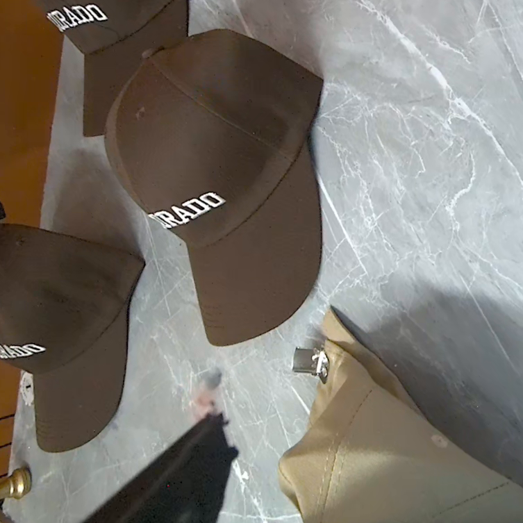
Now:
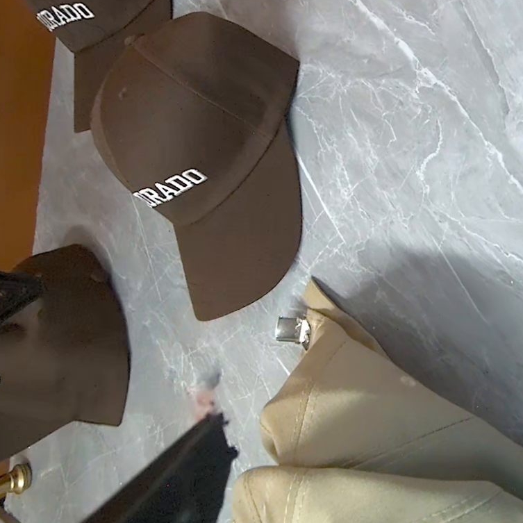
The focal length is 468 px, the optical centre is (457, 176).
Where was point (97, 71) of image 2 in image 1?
[110, 79]
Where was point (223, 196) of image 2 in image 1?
[241, 220]
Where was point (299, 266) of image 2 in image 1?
[317, 294]
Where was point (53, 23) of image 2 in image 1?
[64, 24]
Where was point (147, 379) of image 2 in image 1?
[154, 395]
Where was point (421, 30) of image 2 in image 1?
[456, 57]
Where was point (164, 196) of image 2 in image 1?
[180, 219]
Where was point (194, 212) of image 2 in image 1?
[210, 234]
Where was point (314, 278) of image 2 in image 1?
[333, 307]
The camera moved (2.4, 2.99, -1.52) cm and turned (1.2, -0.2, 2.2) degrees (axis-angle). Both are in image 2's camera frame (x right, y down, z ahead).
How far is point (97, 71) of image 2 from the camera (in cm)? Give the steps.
Same point in image 1: (110, 79)
Lens distortion: small, but non-square pixels can throw off triangulation
Estimated depth ≈ 48.4 cm
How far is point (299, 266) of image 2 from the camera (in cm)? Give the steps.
Same point in image 1: (317, 294)
Lens distortion: small, but non-square pixels can throw off triangulation
Estimated depth ≈ 38.5 cm
